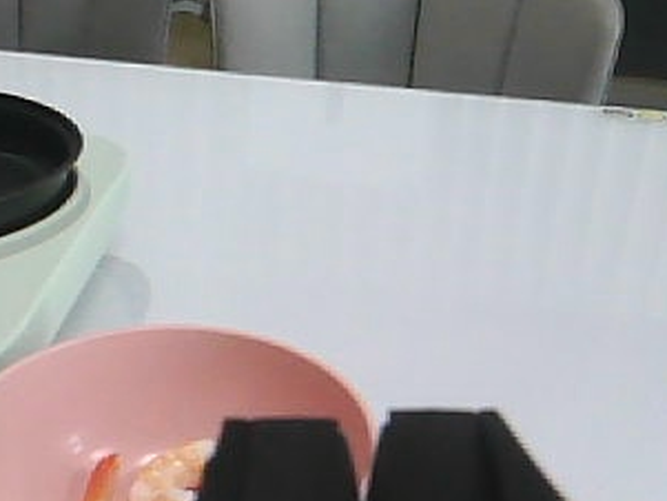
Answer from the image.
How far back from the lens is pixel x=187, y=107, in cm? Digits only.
81.2

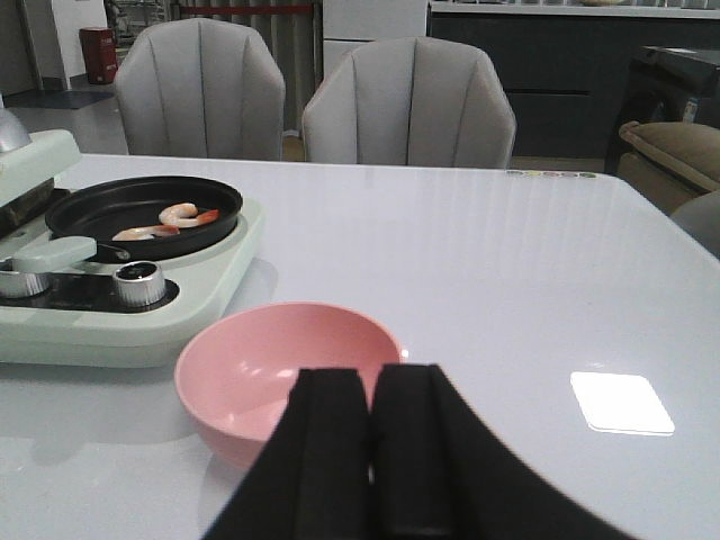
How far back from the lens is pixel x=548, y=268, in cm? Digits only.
57.9

